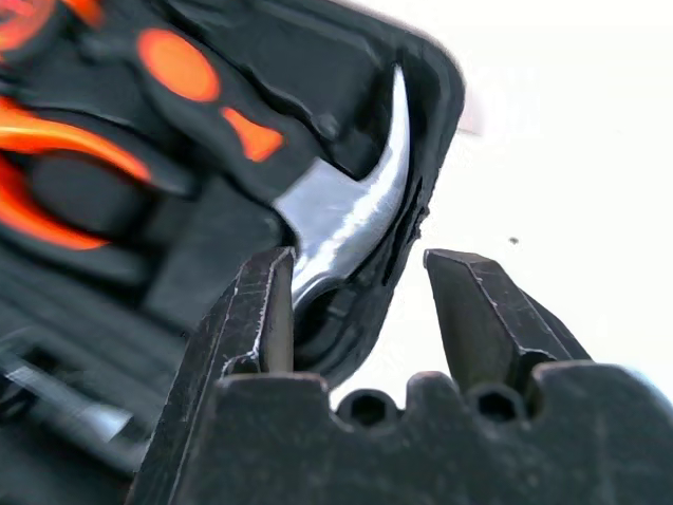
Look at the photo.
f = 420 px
The photo places the point at (566,361) at a depth of 61 mm.
In camera coordinates, the point at (521,301) has a depth of 73 mm.
The camera is separated from the point at (250,334) by 65 mm.
The distance from the camera to the point at (459,355) is 85 mm.
The distance between the lens and the point at (538,455) is 48 mm.
Straight-line distance, the point at (566,361) to the point at (459,355): 26 mm.
Looking at the point at (446,75) and the point at (201,350), the one further back is the point at (446,75).
The straight-line distance between the point at (538,455) and the point at (201,350) is 49 mm.
